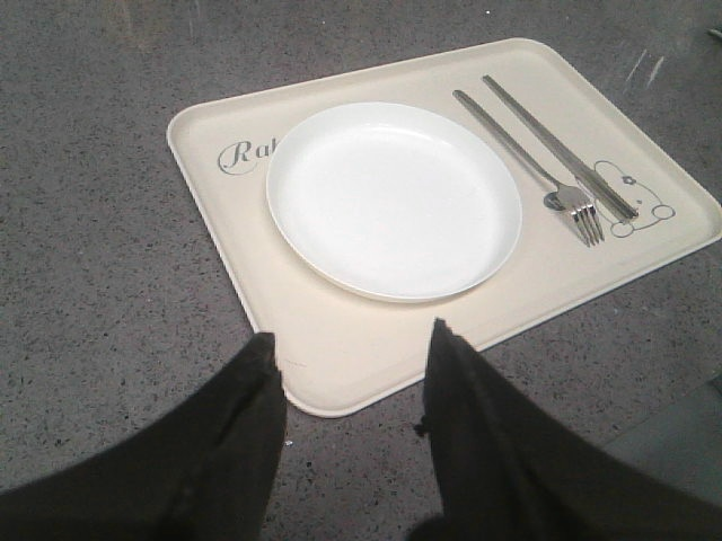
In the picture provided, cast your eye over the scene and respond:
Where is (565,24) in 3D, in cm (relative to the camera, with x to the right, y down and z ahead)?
(21.4, -23.2, 58.4)

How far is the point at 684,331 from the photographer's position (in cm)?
37.5

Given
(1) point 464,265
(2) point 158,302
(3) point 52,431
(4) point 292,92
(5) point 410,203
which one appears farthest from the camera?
(4) point 292,92

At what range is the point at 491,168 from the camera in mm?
427

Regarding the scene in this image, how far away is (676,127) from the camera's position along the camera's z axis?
0.504 metres

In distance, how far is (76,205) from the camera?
371 millimetres

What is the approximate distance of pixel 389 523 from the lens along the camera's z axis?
11.07 inches

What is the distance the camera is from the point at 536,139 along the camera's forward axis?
469 millimetres

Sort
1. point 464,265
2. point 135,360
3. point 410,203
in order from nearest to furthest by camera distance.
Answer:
point 135,360, point 464,265, point 410,203

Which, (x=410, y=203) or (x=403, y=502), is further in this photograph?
(x=410, y=203)

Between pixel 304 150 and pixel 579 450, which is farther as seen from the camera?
pixel 304 150

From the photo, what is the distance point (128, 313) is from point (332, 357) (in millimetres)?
124

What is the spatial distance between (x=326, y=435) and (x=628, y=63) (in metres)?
0.475

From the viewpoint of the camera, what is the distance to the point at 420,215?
40.0 centimetres

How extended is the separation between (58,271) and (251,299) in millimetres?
118

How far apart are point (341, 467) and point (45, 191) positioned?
266 millimetres

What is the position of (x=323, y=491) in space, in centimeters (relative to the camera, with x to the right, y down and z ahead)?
(-2.0, 12.7, 28.6)

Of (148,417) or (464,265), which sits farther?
(464,265)

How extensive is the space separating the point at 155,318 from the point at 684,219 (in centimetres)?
39.5

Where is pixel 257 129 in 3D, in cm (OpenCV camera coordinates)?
(-8.2, -9.1, 43.4)

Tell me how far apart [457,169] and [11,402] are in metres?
0.327

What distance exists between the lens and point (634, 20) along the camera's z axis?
0.607 meters

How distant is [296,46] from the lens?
506 millimetres
